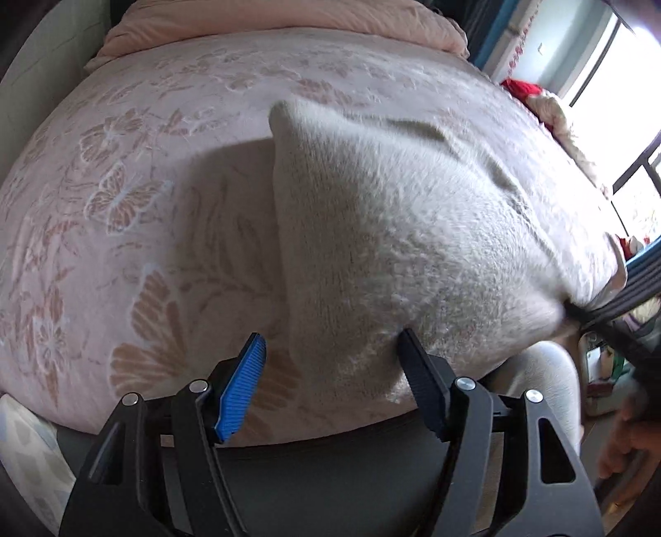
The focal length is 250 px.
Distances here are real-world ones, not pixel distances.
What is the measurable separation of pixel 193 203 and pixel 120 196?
10.0cm

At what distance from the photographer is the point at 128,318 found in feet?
0.47

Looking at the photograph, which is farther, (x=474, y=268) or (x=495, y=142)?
(x=495, y=142)

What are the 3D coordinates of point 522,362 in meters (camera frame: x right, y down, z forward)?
(0.209, 0.098, 0.201)

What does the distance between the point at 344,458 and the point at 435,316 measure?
0.397ft

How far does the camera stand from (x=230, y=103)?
11.32 inches

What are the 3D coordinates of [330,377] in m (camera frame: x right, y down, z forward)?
(0.000, 0.054, 0.122)

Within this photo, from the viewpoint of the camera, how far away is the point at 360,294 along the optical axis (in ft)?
0.41

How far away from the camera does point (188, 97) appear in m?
0.28

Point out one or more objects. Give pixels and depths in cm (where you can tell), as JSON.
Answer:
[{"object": "cream knitted garment", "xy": [396, 231], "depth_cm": 13.3}, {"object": "pink quilt", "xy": [288, 20]}, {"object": "pink flowered bedspread", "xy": [123, 174], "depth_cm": 20.1}, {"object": "window", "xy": [620, 83]}]

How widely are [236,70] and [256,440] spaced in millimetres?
563

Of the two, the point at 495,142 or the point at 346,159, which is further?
the point at 495,142

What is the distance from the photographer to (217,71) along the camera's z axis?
339mm

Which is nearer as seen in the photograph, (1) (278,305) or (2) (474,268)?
(2) (474,268)

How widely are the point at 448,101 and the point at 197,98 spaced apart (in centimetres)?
53.4

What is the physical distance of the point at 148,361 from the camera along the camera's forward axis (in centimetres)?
13.8

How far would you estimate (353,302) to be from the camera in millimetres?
123

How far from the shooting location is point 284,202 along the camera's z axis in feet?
0.53
